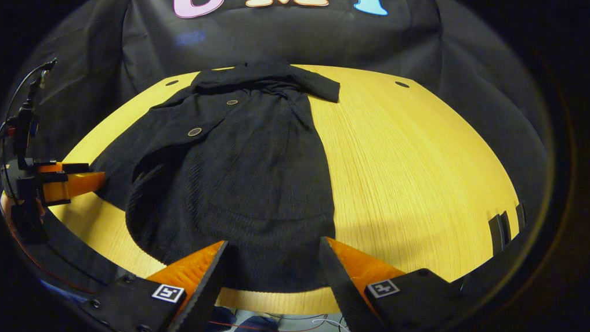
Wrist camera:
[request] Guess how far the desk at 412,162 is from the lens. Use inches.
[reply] 9.2 inches
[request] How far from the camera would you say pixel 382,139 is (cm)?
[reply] 27.0 centimeters
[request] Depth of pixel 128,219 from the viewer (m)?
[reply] 0.120 meters
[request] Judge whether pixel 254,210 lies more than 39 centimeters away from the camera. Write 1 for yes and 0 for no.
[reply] 0
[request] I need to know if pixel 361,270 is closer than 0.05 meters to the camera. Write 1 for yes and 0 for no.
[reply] 0
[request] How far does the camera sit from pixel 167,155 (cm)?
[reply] 19.3 centimeters
